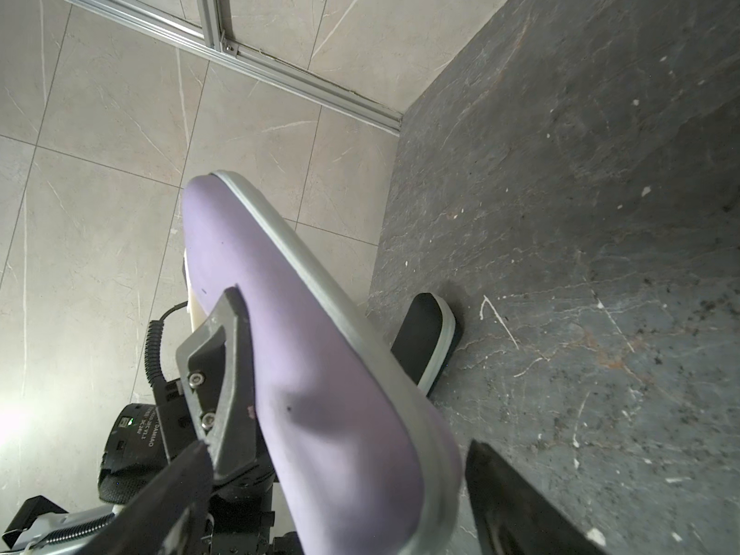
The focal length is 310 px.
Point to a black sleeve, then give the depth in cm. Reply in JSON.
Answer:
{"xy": [426, 337], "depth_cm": 37.6}

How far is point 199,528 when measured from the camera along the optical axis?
0.082m

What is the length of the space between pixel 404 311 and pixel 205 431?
39.0 centimetres

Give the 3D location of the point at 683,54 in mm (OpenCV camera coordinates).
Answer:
(208, -139, 228)

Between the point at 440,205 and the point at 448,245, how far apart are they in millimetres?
72

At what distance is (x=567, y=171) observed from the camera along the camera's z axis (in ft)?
0.947

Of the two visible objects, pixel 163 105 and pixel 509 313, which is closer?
pixel 509 313

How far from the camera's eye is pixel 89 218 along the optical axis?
55.5cm

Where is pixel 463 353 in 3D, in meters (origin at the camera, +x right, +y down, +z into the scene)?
(0.104, 0.080, 0.362)

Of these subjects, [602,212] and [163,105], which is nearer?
[602,212]

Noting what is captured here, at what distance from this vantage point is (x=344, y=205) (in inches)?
28.93

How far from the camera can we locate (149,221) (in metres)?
0.591

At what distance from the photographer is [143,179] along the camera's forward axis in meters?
0.588

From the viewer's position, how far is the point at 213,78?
2.090 feet

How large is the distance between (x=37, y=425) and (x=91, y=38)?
696mm

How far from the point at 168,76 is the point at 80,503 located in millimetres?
802

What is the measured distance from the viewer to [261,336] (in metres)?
0.107

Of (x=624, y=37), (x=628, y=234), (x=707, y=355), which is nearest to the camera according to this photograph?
(x=707, y=355)
